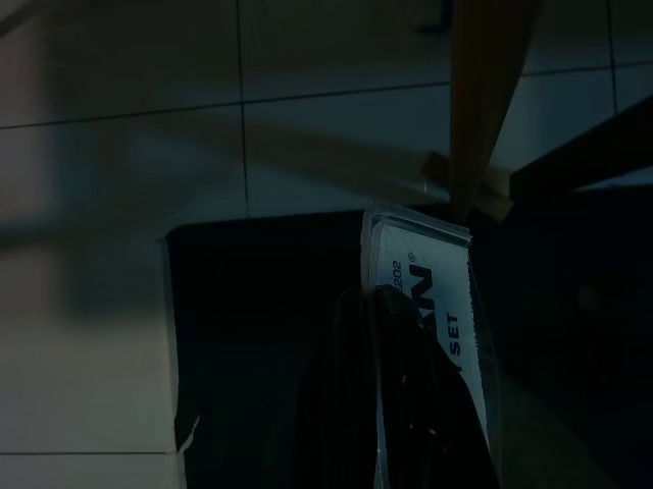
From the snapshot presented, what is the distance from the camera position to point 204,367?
2.110 feet

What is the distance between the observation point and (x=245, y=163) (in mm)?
679

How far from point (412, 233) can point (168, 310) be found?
601mm

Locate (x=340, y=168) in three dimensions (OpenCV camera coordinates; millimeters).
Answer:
(16, -121, 667)

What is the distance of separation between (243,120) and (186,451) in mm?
531

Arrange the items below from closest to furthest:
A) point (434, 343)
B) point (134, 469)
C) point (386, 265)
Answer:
point (434, 343) → point (386, 265) → point (134, 469)

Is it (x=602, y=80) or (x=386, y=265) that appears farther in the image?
(x=602, y=80)

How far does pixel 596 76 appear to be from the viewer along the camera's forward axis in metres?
0.656

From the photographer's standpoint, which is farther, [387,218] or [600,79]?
[600,79]

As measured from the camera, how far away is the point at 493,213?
2.159 ft

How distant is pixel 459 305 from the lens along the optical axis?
14.1 centimetres

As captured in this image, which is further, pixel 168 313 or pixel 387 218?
pixel 168 313

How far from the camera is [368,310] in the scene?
0.315 ft

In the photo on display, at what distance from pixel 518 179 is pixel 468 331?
0.571 metres

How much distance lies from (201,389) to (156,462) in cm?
12.2

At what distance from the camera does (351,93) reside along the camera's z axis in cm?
68.0

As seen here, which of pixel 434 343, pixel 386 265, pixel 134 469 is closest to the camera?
pixel 434 343

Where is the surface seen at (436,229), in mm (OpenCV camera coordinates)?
(38, -5, 148)

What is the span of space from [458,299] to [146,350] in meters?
0.628

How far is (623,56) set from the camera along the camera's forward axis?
0.644 meters

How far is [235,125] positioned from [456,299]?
2.048ft

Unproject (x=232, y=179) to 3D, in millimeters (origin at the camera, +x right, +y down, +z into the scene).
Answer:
(-161, -105, 679)

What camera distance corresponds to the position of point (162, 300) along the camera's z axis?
2.171 feet
